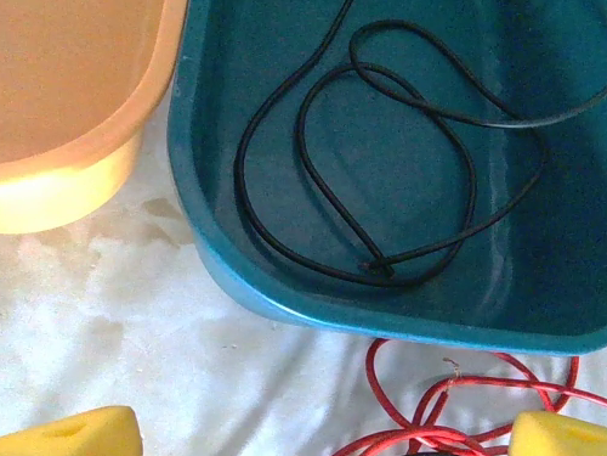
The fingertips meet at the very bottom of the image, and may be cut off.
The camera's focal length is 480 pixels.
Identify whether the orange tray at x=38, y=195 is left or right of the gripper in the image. left
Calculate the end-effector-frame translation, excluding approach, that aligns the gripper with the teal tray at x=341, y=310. 0.4cm right and 0.8cm up
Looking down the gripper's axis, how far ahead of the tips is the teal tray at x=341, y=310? 3.2cm
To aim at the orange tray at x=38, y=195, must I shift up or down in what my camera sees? up
